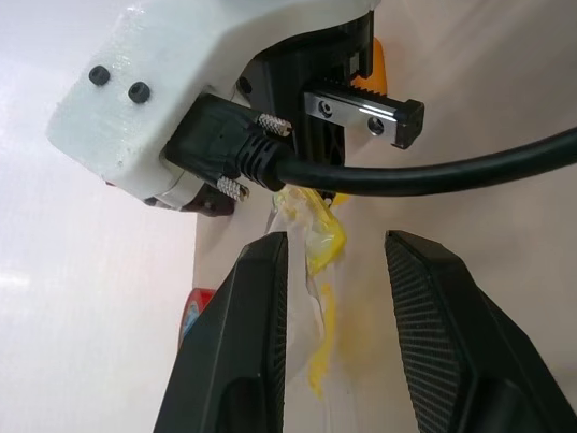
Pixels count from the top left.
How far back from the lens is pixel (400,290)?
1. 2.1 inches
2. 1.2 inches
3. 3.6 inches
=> 3
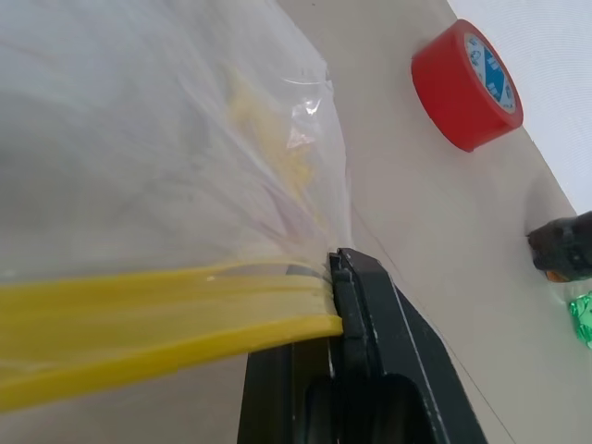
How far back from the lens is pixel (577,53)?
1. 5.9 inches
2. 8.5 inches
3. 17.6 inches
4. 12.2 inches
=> 3
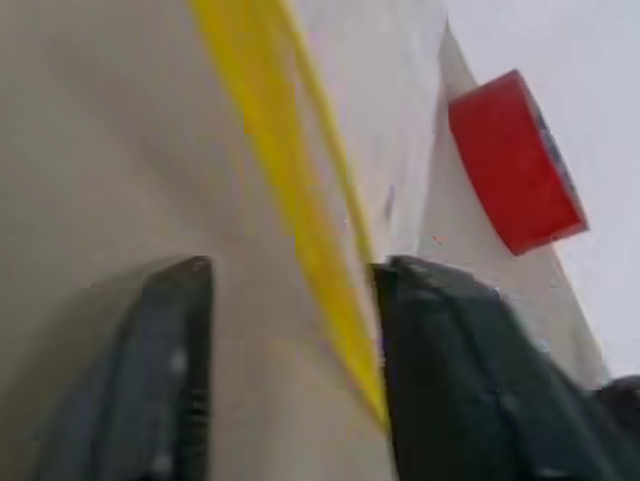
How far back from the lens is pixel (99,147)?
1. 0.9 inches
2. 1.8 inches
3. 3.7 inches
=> 3
